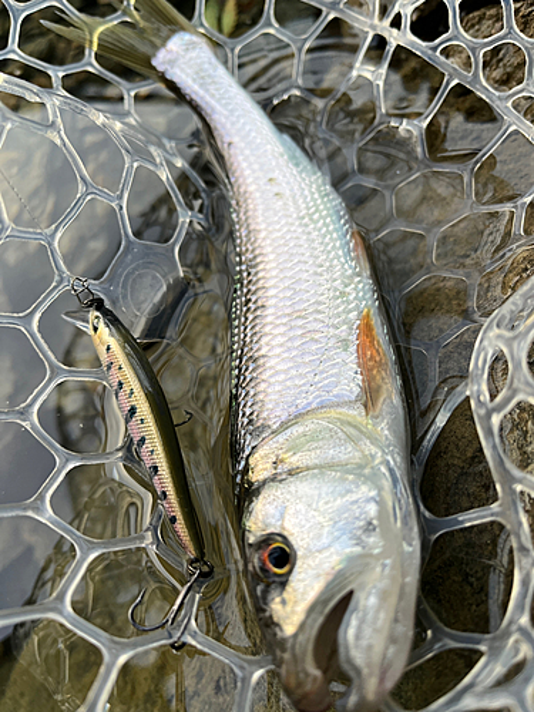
Query: Would you mind estimating how wide the treble hook at (x=177, y=604) is?
Result: Roughly 1.1 cm.
Query: How long is the fishing lure at (x=145, y=435) physically?
Result: Roughly 7.3 cm.
Query: How broad is the fishing lure at (x=145, y=435)?
Result: Roughly 0.9 cm.
Query: length the treble hook at (x=177, y=604) please
Result: Roughly 2.0 cm.
